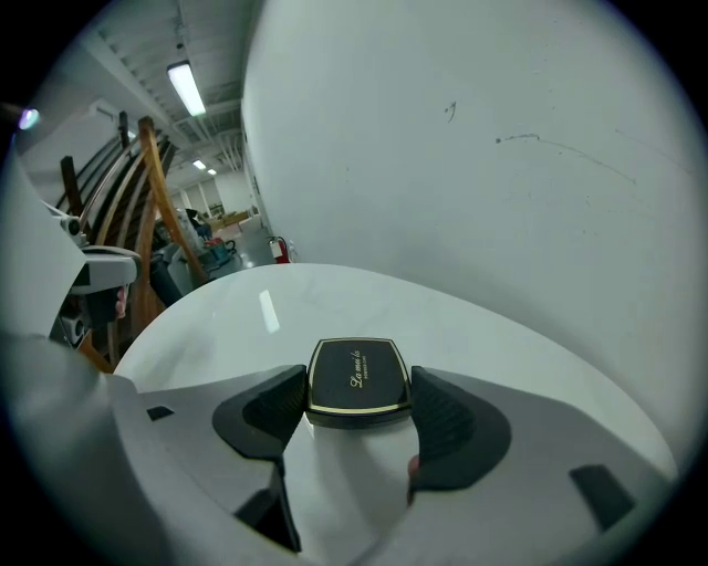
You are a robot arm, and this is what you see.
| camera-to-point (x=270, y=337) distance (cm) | 18 |
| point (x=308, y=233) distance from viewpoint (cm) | 78 |
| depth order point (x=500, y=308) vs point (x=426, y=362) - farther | point (x=500, y=308) |
